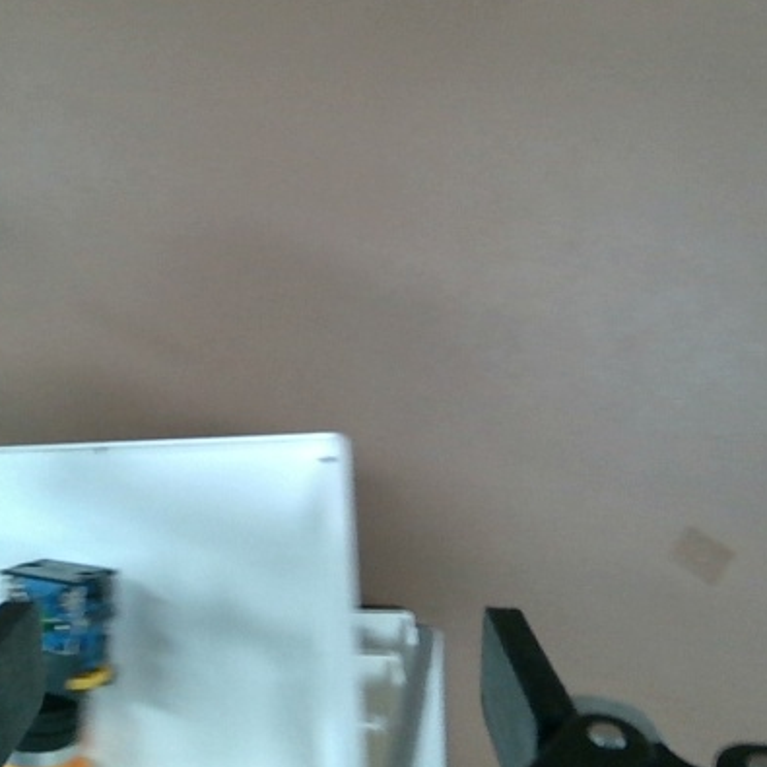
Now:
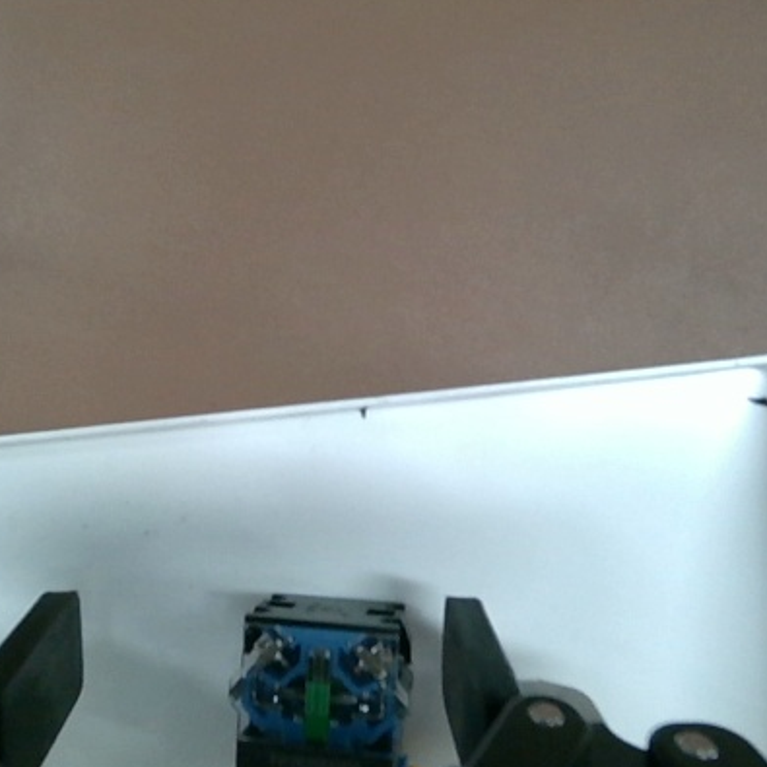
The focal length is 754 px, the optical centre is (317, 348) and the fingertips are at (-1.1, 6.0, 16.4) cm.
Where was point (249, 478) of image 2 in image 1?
[32, 488]
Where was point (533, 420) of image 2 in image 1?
[192, 463]
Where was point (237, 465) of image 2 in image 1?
[26, 479]
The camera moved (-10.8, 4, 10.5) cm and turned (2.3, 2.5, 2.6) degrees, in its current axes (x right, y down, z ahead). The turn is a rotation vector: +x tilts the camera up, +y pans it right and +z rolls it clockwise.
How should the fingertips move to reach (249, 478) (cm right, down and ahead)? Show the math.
Same point in image 1: (32, 488)
Lens distortion: small
Corrected for the turn = (32, 488) rotated by (-2.3, -2.5, -2.6) degrees = (-1, 536)
Shift in x = -1 - 249 = -250 px
Pixels from centre = -1 - 317 = -318 px
Depth = (focal length * move right - pixels from centre * move ahead) / shift = (754 * (-10.8) - (-318) * 10.5) / (-250) = (-8143.2 - (-3339)) / (-250) = -4804.2 / (-250) = 19.2 cm
Right of the camera = (x - centre x) * depth / focal length = (249 - 317) * 19.2 / 754 = -1.7 cm
Down from the camera = (y - centre y) * depth / focal length = (478 - 348) * 19.2 / 754 = 3.3 cm
From the fingertips = (right, down, depth) - fingertips = (-1.7, 3.3, 19.2) - (-1.1, 6.0, 16.4) = (-0.6, -2.7, 2.8) cm
If I closed now, would that point be between the fingertips? no
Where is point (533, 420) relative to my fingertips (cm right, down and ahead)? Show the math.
Same point in image 1: (192, 463)
Lens distortion: small
Corrected for the turn = (192, 463) rotated by (-2.3, -2.5, -2.6) degrees = (163, 502)
Shift in x = 163 - 533 = -370 px
Pixels from centre = 163 - 317 = -154 px
Depth = (focal length * move right - pixels from centre * move ahead) / shift = (754 * (-10.8) - (-154) * 10.5) / (-370) = (-8143.2 - (-1617)) / (-370) = -6526.2 / (-370) = 17.6 cm
Right of the camera = (x - centre x) * depth / focal length = (533 - 317) * 17.6 / 754 = 5.0 cm
Down from the camera = (y - centre y) * depth / focal length = (420 - 348) * 17.6 / 754 = 1.7 cm
From the fingertips = (right, down, depth) - fingertips = (5.0, 1.7, 17.6) - (-1.1, 6.0, 16.4) = (6.1, -4.3, 1.2) cm
If I closed now, would that point be between the fingertips? no
